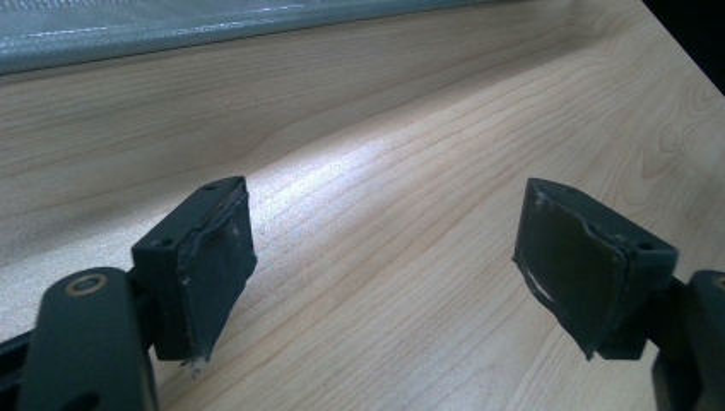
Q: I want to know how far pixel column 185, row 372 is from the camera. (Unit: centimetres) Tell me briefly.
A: Seen from the camera, pixel column 185, row 372 lies at a depth of 10.6 centimetres.
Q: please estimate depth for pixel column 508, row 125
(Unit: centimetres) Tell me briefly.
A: The camera is separated from pixel column 508, row 125 by 22.3 centimetres.
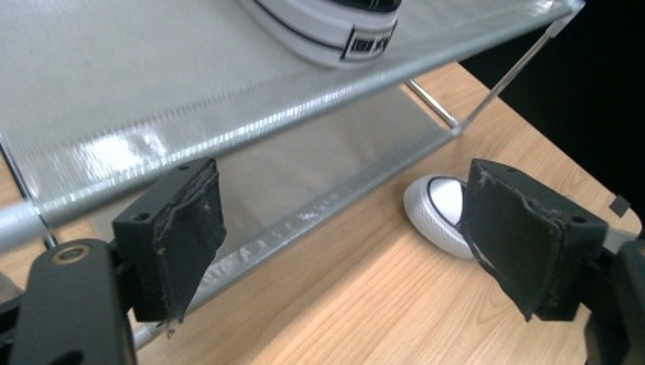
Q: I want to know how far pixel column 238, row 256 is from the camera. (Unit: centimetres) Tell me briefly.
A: Seen from the camera, pixel column 238, row 256 lies at a depth of 29.1 centimetres.
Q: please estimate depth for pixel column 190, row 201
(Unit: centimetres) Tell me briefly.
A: The camera is separated from pixel column 190, row 201 by 8.1 centimetres.
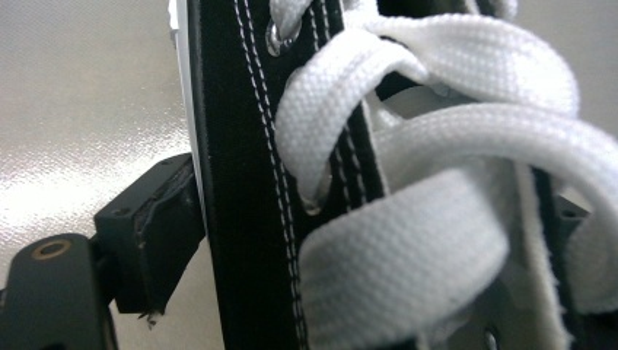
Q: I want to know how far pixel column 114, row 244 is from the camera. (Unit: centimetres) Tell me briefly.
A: Seen from the camera, pixel column 114, row 244 lies at a depth of 7.2 centimetres.
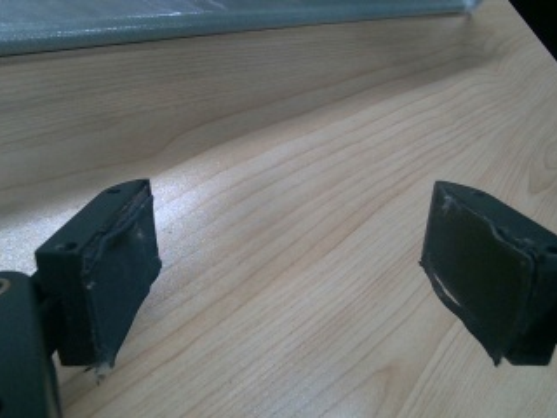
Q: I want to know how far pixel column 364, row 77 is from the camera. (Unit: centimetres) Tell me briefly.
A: Seen from the camera, pixel column 364, row 77 lies at a depth of 24.2 centimetres.
